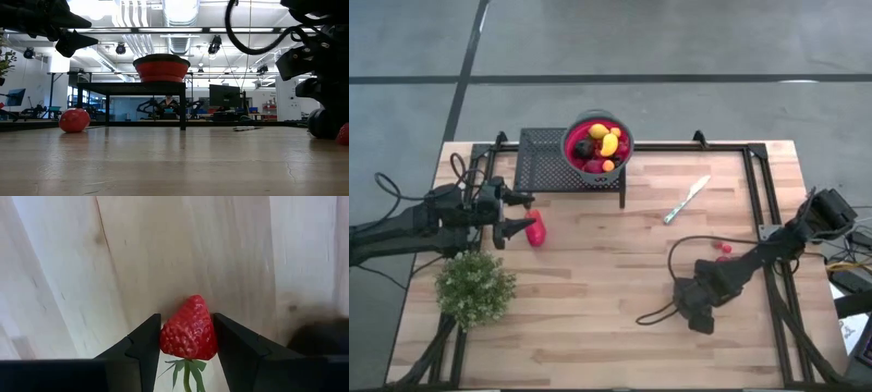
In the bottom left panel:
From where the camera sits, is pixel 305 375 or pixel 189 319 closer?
pixel 305 375

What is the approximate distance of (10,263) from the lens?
10.6 cm

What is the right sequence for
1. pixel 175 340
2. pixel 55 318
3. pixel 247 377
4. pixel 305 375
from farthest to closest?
pixel 55 318, pixel 175 340, pixel 247 377, pixel 305 375

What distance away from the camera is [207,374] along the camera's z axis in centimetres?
12.1

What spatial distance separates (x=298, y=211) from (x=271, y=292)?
44mm

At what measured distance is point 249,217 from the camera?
9.2cm

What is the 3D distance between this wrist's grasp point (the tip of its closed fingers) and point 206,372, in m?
0.039

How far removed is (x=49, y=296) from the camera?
0.364 ft

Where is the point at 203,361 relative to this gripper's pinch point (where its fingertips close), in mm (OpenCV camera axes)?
(9, 27, 9)

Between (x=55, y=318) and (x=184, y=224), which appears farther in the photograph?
(x=55, y=318)

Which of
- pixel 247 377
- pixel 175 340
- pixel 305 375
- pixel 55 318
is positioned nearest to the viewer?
pixel 305 375

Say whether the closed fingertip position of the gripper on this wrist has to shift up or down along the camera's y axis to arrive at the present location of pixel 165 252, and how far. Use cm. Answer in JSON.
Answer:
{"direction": "up", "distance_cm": 4.1}

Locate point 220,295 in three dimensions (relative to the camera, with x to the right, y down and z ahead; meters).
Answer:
(0.028, 0.001, 0.105)

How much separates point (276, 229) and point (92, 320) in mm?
120

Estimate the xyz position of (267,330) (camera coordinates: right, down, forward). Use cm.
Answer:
(5.8, 2.3, 10.9)

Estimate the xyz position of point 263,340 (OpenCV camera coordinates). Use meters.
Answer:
(0.036, 0.019, 0.070)

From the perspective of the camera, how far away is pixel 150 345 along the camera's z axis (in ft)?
0.237

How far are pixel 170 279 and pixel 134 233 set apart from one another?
32mm

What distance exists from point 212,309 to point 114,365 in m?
0.078

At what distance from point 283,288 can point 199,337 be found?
2.25 inches

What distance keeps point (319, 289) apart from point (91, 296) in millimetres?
134

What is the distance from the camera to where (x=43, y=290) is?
0.361 feet

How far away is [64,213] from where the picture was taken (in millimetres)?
96

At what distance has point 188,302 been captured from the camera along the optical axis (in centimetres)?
10.2

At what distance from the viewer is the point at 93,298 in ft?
0.360

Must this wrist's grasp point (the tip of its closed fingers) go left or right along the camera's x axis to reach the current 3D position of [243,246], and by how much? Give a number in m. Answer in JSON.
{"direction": "right", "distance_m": 0.028}

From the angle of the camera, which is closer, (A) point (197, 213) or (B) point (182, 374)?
(A) point (197, 213)
